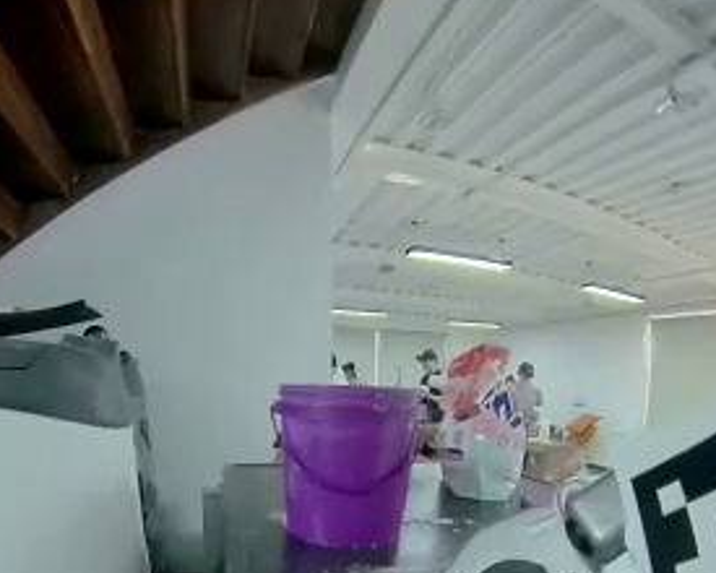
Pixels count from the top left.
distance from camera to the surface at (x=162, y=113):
148 centimeters
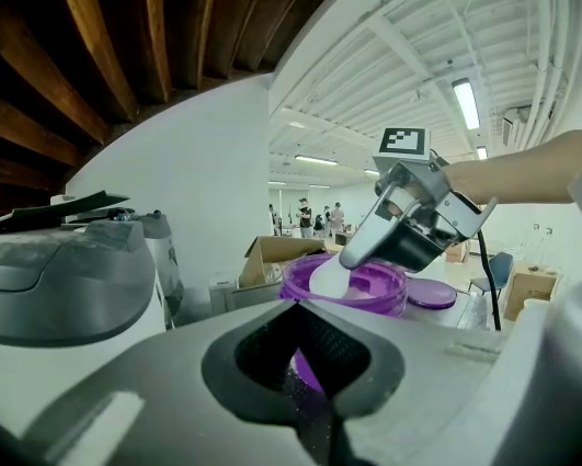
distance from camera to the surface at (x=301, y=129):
258 centimeters
